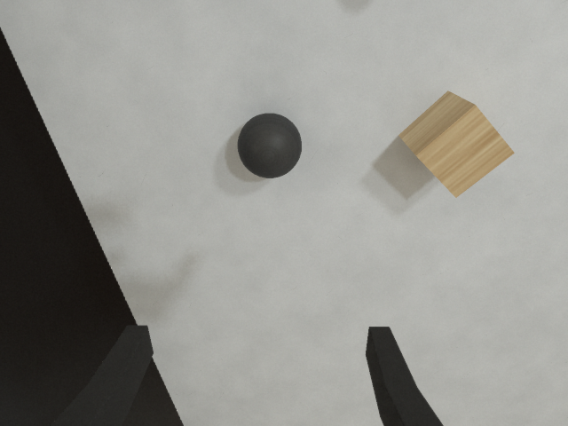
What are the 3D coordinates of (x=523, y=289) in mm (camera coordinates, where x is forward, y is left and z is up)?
(437, -282, -90)

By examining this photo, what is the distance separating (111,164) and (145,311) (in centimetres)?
19.5

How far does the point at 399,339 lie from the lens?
47.9cm

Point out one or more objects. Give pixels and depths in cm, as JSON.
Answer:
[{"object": "ball", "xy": [269, 145], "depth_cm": 30.0}, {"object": "cube", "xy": [456, 143], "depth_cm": 29.6}]

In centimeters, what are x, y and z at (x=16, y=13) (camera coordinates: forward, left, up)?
(30.6, 22.0, 16.4)

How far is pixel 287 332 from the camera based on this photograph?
47.6cm

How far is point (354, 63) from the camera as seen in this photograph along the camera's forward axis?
0.320 meters

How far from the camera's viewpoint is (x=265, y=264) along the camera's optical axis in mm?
424

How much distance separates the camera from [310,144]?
35.6 centimetres

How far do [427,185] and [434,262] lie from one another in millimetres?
99

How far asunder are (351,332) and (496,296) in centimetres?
17.8

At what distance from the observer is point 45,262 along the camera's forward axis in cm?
52.3

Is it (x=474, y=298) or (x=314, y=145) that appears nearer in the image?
(x=314, y=145)

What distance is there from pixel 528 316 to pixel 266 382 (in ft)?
1.151

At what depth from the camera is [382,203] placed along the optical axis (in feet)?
1.264

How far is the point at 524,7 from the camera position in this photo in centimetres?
29.8

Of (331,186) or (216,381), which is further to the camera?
(216,381)

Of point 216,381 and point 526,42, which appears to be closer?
point 526,42
